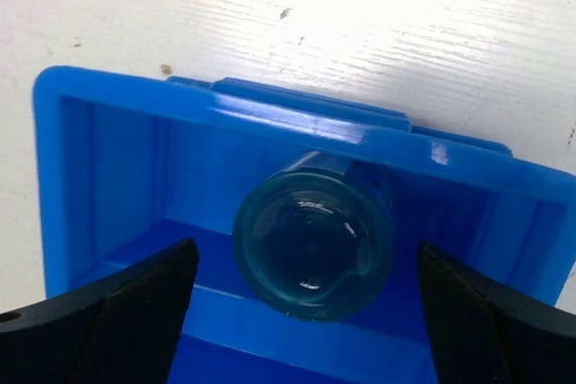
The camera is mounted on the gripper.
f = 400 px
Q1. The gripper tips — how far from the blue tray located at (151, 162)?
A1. 115 mm.

